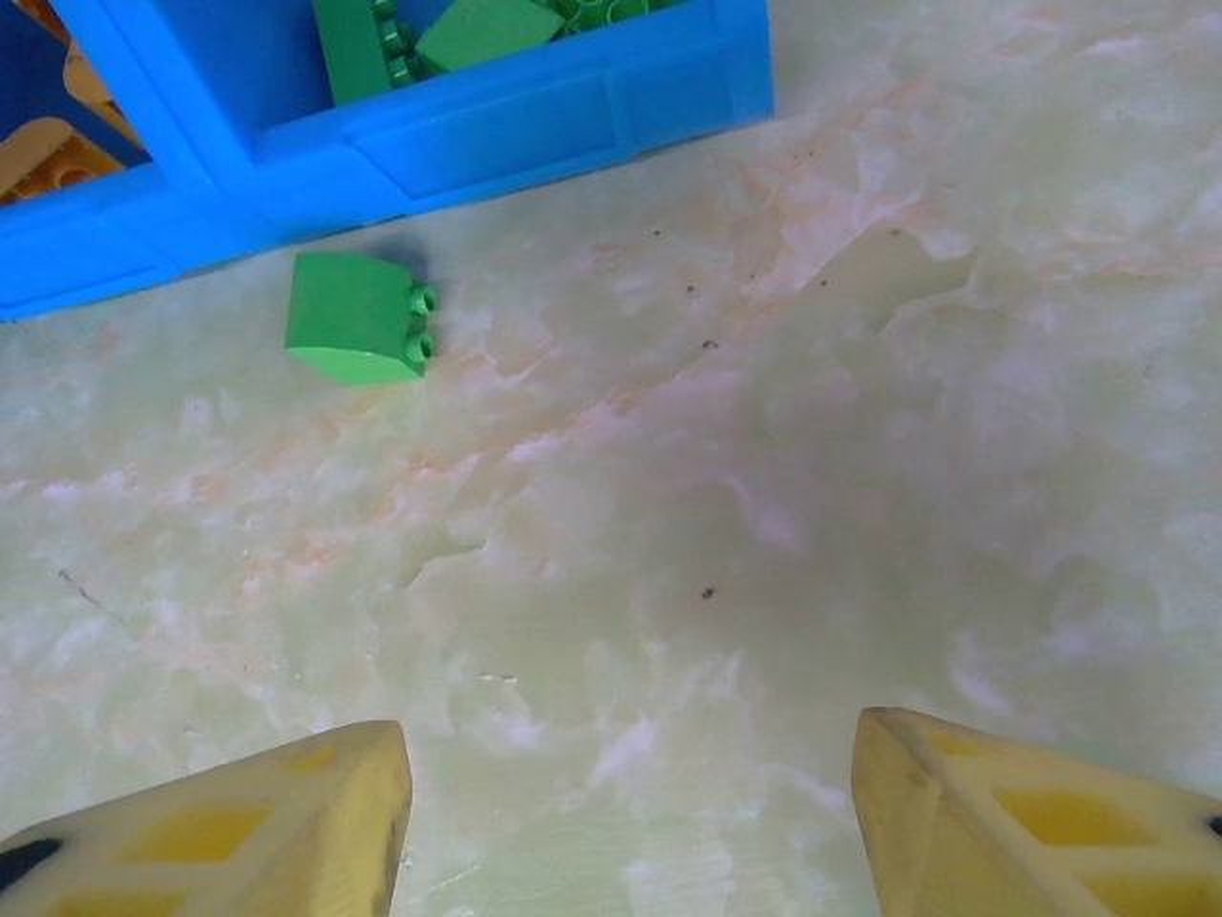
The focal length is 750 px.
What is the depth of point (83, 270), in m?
0.238
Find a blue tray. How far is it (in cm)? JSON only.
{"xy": [218, 81], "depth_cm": 19.4}
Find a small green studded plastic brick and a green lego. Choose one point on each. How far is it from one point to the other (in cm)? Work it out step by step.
Small green studded plastic brick: pixel (367, 46), depth: about 23.0 cm
Green lego: pixel (358, 306), depth: about 22.2 cm
Offset in the image plane: about 8.3 cm
Depth offset = 23.0 - 22.2 = 0.8 cm
Straight-line distance = sqrt(offset in the image plane^2 + depth offset^2) = sqrt(8.3^2 + 0.8^2) = 8.3 cm
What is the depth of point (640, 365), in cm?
22.2
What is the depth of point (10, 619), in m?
0.253
